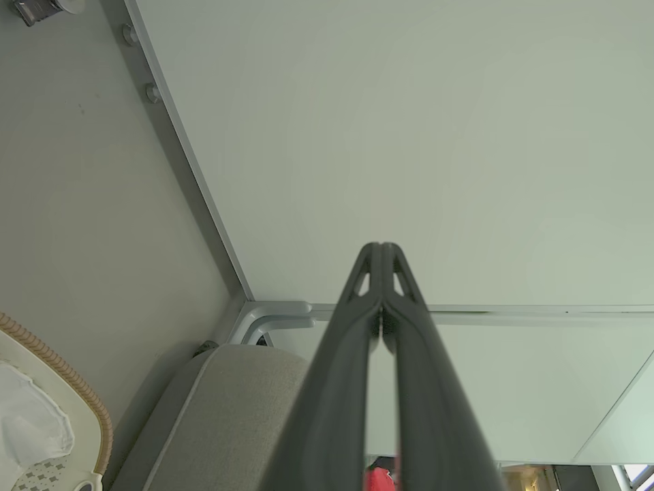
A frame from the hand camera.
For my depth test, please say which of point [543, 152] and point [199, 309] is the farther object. point [199, 309]
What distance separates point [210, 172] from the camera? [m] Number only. 0.772
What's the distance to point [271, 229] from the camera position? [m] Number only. 0.826
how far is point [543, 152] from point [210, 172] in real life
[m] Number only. 0.676
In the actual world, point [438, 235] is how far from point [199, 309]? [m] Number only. 0.576
